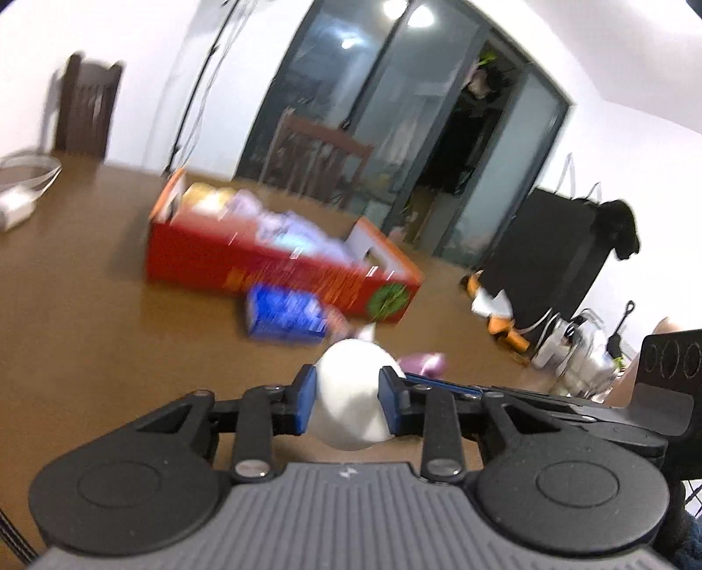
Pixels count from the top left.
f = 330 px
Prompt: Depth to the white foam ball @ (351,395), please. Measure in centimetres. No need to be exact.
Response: It's roughly 14 centimetres from the lens.

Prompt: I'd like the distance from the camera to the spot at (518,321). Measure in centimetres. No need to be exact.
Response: Somewhere near 67 centimetres.

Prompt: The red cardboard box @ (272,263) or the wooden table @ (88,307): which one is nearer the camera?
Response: The wooden table is closer.

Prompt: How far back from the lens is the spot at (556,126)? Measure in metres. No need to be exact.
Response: 2.30 metres.

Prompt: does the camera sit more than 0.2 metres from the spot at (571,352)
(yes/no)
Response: Yes

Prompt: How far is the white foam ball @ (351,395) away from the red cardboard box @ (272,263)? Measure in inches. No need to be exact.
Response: It's about 9 inches.

